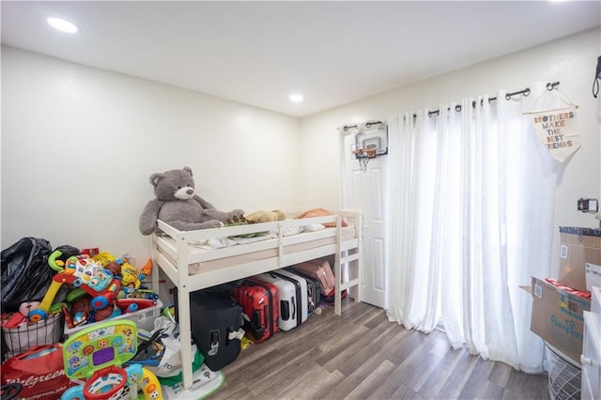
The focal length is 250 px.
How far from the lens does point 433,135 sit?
90.4 inches

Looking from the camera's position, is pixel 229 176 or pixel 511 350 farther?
pixel 229 176

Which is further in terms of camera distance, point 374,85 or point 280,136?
point 280,136

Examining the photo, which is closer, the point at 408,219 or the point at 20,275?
the point at 20,275

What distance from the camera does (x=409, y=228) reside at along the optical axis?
2377mm

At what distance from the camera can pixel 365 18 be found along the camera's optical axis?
151 centimetres

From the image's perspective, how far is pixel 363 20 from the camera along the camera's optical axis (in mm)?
1525

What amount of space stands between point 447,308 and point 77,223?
10.4ft

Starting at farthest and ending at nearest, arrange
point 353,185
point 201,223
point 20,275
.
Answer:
1. point 353,185
2. point 201,223
3. point 20,275

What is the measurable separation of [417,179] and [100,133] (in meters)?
2.80

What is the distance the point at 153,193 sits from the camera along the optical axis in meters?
2.38

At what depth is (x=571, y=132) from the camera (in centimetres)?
166

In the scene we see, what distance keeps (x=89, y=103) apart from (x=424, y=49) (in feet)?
8.81

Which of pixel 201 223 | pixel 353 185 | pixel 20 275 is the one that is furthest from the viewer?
pixel 353 185

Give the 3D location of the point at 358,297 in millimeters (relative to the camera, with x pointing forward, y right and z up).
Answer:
(2863, 661, -1113)

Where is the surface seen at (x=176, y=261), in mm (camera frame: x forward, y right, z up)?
(1670, -831, -411)

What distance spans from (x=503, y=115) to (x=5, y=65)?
3.61m

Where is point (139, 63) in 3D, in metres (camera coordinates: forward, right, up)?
(2.02, -1.30, 1.10)

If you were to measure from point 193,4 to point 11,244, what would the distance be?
2.07m

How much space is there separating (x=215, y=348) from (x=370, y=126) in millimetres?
2518

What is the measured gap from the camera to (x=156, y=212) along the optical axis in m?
2.23

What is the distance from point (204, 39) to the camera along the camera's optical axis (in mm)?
1700

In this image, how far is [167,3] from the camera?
137cm
